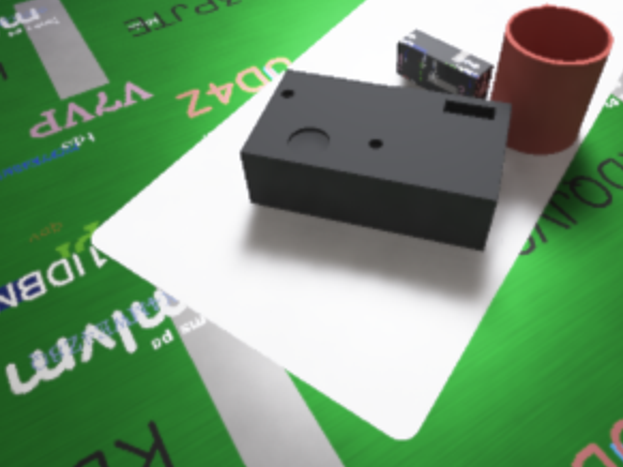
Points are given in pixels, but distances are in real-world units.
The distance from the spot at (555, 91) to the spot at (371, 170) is 14 cm.
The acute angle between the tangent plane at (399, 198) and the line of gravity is 0 deg.
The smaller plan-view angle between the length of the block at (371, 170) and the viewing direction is 67 deg.
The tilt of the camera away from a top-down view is 38 deg.
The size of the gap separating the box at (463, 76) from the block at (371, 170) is 4 cm.
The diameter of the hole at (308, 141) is 3 cm.
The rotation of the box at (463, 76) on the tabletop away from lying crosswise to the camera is 45 deg.
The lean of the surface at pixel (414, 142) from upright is 90 deg.
